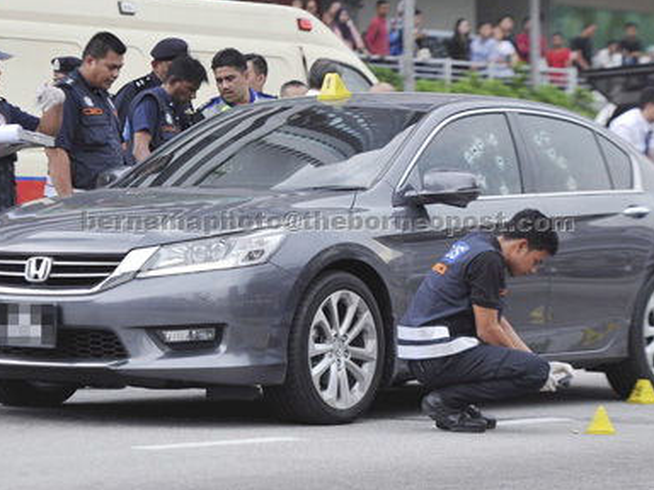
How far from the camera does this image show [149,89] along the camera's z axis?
11716 mm

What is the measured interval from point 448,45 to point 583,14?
20.7 metres

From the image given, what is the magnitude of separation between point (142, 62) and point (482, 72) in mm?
14700

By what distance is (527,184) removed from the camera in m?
9.92

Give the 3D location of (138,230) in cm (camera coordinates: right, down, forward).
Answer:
(-87, -7, 823)

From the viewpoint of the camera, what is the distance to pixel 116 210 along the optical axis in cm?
848

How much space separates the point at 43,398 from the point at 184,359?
141 cm

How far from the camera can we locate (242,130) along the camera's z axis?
9.69m

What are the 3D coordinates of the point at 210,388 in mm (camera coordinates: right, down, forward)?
(-543, 670, 8251)

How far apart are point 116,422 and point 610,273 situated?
3.18m

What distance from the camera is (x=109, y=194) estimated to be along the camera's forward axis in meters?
9.05

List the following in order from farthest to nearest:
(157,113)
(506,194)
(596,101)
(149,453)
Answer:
(596,101) > (157,113) > (506,194) > (149,453)

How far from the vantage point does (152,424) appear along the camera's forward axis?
28.4 ft

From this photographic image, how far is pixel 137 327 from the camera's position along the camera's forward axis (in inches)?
316

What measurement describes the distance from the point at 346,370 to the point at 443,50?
998 inches

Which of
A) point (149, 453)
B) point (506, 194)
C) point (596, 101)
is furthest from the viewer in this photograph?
point (596, 101)

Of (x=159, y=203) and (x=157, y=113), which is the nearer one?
(x=159, y=203)

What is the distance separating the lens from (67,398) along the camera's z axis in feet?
31.0

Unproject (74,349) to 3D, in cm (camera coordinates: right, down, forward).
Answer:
(-117, 48, 818)

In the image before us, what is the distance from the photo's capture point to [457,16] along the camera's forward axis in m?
44.1

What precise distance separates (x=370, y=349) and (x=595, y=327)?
195 cm

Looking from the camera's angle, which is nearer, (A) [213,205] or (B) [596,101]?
(A) [213,205]

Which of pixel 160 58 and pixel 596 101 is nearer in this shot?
pixel 160 58
